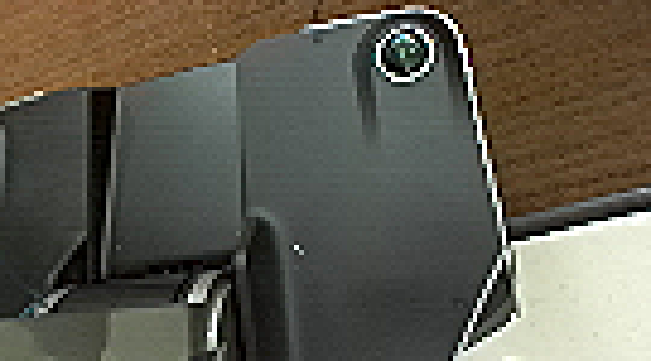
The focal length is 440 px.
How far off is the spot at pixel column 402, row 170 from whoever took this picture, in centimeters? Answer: 41.7cm.
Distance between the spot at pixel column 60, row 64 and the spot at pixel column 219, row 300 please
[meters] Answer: 0.680m.
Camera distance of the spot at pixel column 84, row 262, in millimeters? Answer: 467mm.
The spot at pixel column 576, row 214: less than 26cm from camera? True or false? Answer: False.
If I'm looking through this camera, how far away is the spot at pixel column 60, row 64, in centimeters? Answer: 78.6cm.
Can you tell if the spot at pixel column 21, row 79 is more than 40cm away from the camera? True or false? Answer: True.
